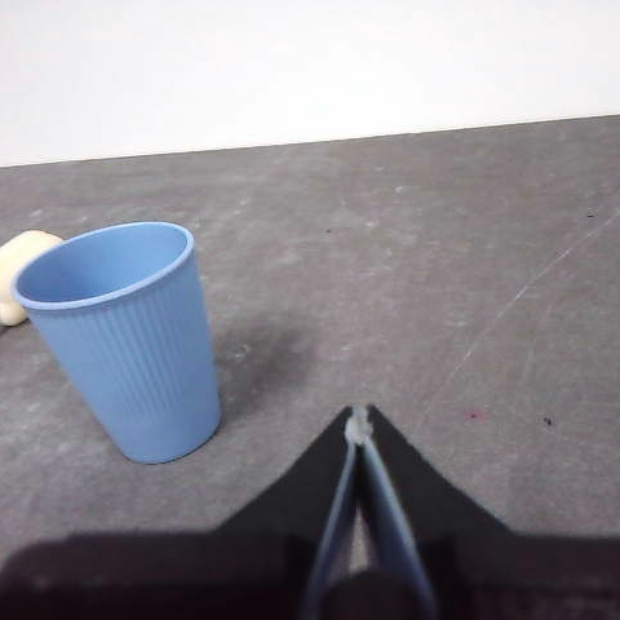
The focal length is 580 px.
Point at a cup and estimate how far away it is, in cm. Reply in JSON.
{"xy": [113, 300], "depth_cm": 24.3}
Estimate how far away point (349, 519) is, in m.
0.11
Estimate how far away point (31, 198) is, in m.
0.71
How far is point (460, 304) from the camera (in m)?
0.39
